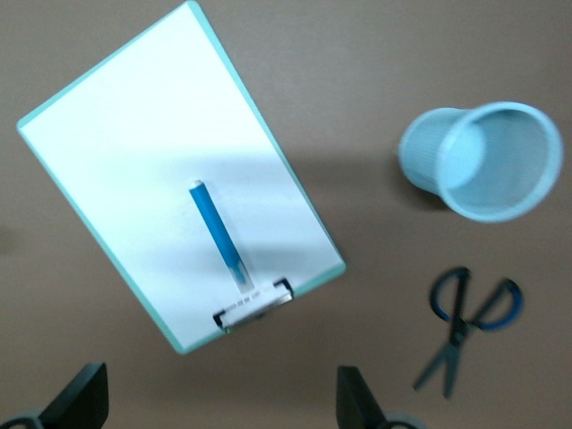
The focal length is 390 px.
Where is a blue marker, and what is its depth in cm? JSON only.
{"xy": [199, 191], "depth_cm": 39.4}
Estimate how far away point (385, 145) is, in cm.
38.8
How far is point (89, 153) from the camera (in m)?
0.404
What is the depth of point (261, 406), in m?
0.480
